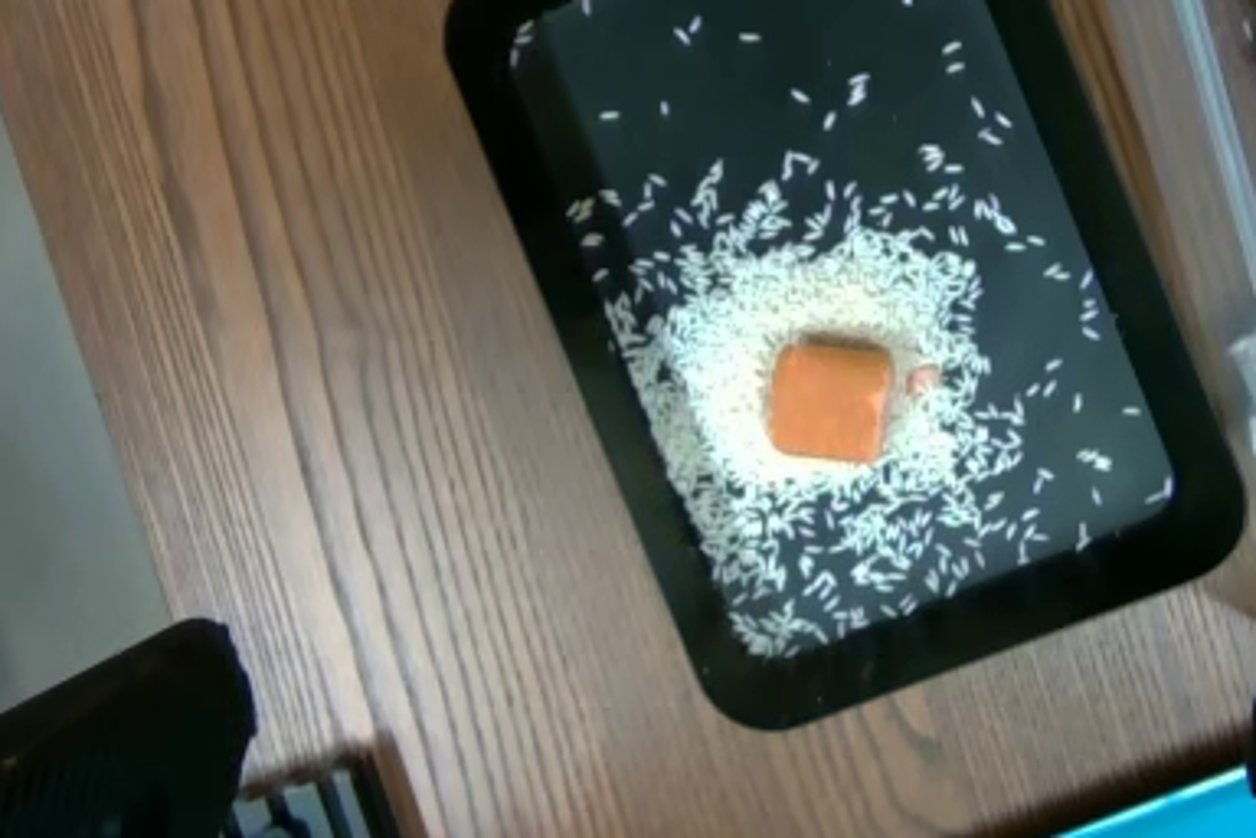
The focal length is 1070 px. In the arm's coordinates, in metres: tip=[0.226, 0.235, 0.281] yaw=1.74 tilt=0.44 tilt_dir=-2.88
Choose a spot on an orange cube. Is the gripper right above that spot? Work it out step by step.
Orange cube: at (832, 381)
Where the gripper would land: (783, 392)
Gap right in the picture ~ 0.016 m
Gap up in the picture ~ 0.004 m
Picture right, in the arm's axes = (cos(yaw), sin(yaw)) = (cos(1.74), sin(1.74)) = (-0.168, 0.986)
Picture up, in the arm's axes = (-sin(yaw), cos(yaw)) = (-0.986, -0.168)
Move = gap right * picture right + gap up * picture up = 0.016 * (-0.168, 0.986) + 0.004 * (-0.986, -0.168) = (-0.007, 0.015) m
New position = tip + move = (0.226, 0.235) + (-0.007, 0.015) = (0.219, 0.250) m
Length of the move = sqrt((-0.007)**2 + 0.015**2) = 0.017 m
Lined up (within 0.02 m)? 0.017 < 0.02, so yes
